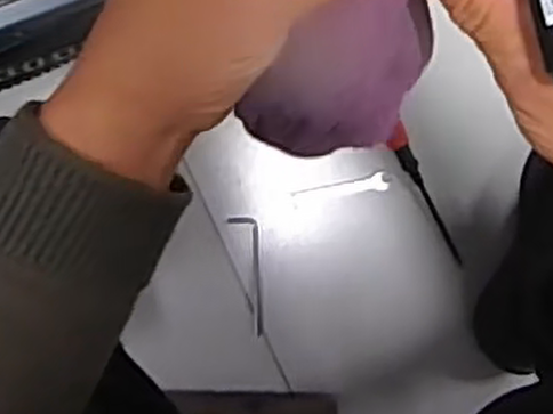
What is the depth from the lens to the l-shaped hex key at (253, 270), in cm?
91.3
